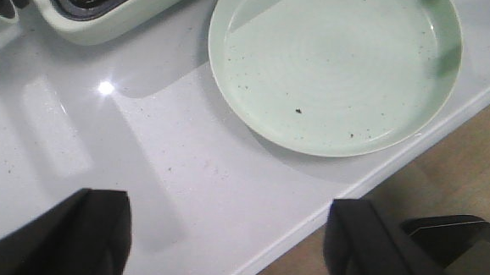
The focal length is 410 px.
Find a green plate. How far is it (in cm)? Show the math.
Location: (336, 37)
Opposite edges: (209, 50), (461, 50)
Apparent span = 461 - 209 = 252 px
True span ≈ 18.4 cm
Distance from the camera = focal length × true span / apparent span = 410 × 18.4 / 252 = 29.9 cm
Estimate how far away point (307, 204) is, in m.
0.299
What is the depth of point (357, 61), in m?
0.323
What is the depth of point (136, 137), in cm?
32.7
